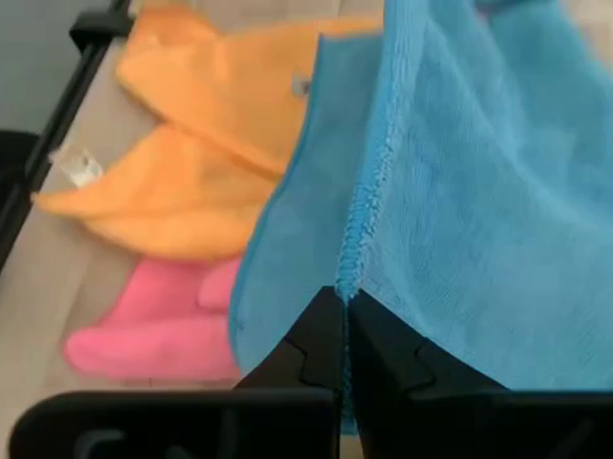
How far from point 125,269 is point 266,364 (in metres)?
0.23

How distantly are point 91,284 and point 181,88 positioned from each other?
0.15 metres

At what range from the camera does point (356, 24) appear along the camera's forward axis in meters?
0.34

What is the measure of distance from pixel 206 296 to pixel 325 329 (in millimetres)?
142

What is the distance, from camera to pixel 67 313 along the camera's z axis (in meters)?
0.25

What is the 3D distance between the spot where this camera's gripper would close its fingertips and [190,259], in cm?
14.7

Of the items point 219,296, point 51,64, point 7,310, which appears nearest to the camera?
point 219,296

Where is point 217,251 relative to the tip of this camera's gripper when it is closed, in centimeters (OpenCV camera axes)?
(-5.9, -0.7, 11.8)

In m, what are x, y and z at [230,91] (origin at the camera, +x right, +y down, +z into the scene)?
(-0.057, -0.103, 0.309)

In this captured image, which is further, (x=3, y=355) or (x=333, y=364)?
(x=3, y=355)

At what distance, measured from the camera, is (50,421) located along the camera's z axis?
0.04 metres

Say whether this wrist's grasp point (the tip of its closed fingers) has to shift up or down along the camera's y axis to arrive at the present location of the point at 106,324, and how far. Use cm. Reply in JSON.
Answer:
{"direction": "down", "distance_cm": 3.7}

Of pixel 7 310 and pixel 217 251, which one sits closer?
pixel 217 251

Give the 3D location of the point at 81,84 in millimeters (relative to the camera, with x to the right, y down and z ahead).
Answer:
(-186, -120, 341)

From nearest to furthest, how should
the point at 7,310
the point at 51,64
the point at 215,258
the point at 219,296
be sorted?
the point at 219,296 → the point at 215,258 → the point at 7,310 → the point at 51,64

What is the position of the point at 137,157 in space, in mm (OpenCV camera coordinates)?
(-122, -52, 298)

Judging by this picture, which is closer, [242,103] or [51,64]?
[242,103]

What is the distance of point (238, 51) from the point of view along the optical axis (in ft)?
1.07

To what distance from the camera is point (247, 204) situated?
0.24 meters

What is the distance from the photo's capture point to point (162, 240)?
0.776 feet

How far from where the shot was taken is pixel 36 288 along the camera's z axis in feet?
0.85

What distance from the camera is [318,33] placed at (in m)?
0.33

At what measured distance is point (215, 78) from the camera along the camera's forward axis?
312 mm

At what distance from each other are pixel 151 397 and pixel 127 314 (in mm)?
231

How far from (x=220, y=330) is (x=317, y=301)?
122 mm

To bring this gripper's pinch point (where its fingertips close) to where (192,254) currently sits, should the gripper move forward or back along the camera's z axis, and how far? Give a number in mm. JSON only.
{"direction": "forward", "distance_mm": 123}
